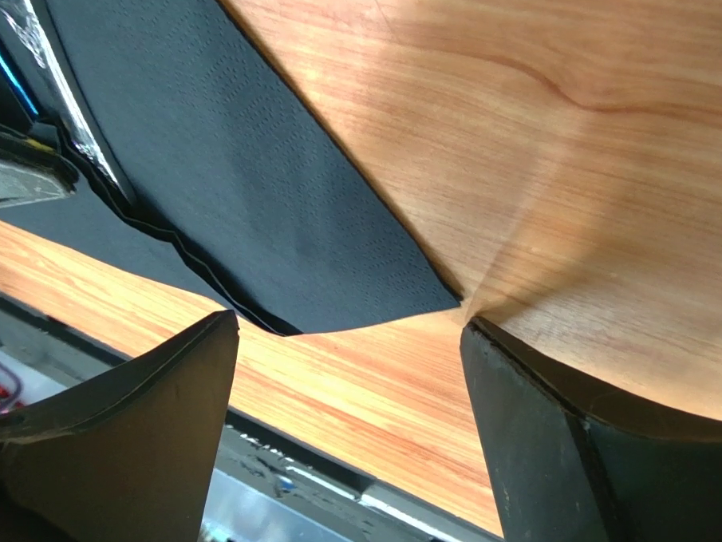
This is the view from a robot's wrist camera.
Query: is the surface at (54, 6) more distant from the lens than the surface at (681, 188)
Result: yes
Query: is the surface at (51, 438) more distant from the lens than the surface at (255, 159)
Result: no
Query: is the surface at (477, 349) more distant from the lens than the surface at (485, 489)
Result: no
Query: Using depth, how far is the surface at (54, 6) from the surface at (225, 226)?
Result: about 0.07m
